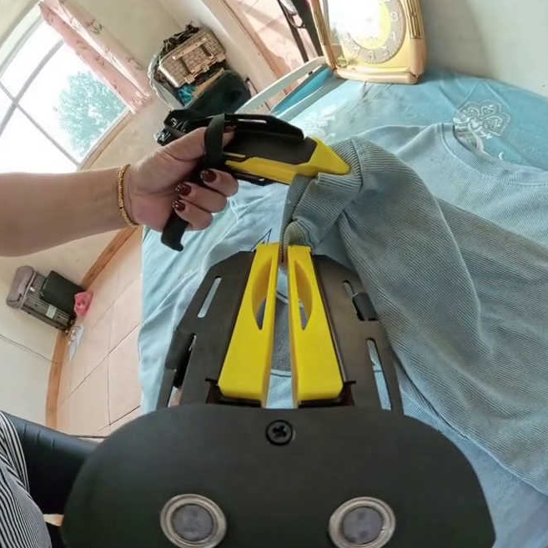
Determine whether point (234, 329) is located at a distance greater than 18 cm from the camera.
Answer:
no
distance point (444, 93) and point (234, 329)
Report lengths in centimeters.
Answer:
It's about 62.0 cm.
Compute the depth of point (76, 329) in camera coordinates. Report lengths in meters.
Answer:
Depth: 2.588 m.
